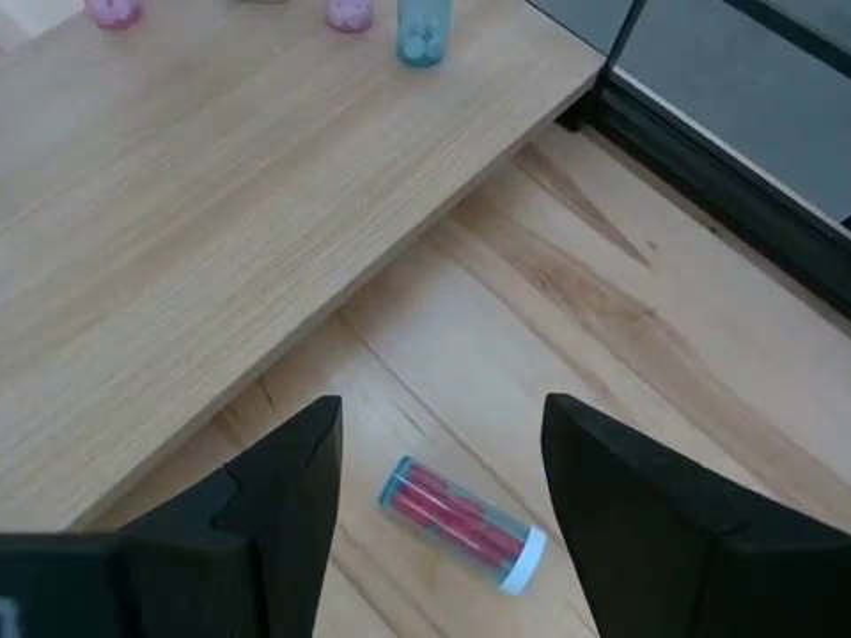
required TCP move to reach the small vial seen at (486, 537) (cm):
3 to the right; 10 down; 8 forward
